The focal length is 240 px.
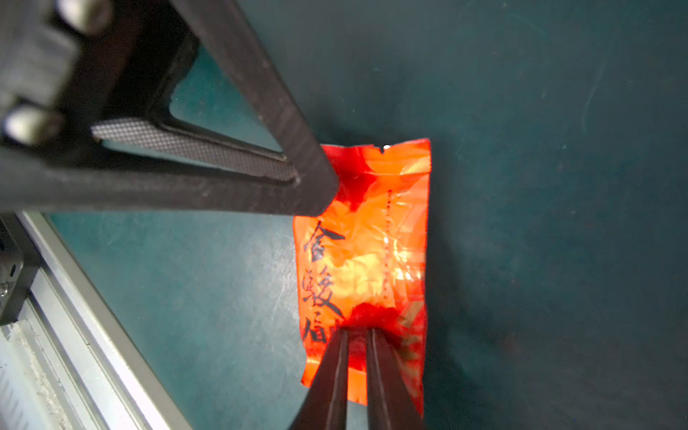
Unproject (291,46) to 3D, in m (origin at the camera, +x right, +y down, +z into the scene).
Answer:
(-0.035, -0.096, 0.150)

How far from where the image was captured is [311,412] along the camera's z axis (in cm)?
6.4

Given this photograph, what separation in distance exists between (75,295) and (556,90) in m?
0.341

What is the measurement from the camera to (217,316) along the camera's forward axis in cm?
14.7

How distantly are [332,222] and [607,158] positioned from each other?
0.362ft

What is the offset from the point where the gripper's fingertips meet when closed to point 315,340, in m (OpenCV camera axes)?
(-0.014, -0.001, 0.003)

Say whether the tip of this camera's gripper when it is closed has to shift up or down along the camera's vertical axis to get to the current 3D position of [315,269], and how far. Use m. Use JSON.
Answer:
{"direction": "up", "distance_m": 0.028}

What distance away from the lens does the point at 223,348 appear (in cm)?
14.3

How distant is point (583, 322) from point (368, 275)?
83 mm

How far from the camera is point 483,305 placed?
0.102m

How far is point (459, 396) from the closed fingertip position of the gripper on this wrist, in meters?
0.052

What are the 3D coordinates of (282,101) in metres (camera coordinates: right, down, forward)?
(-0.017, -0.027, 0.063)

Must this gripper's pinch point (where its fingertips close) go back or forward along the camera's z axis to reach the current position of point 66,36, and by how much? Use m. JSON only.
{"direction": "back", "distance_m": 0.054}

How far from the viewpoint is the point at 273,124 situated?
6.4 centimetres

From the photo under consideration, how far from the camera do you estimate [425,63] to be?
12.2cm

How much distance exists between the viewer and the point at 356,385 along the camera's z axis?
0.091 m

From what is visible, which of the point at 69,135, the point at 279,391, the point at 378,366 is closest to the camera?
the point at 69,135

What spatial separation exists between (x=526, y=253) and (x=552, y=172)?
33mm

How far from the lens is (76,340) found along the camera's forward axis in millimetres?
187

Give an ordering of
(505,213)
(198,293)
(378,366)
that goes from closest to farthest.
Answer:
(378,366), (505,213), (198,293)

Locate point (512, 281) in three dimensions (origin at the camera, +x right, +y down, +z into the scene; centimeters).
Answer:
(6.8, 2.7, 10.0)

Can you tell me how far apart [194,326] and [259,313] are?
0.166ft

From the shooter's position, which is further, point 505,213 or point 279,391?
point 279,391

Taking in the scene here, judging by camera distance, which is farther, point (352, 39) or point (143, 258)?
point (143, 258)

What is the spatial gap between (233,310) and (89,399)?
0.471 ft

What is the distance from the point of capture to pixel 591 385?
8.9cm

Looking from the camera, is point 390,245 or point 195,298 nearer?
point 390,245
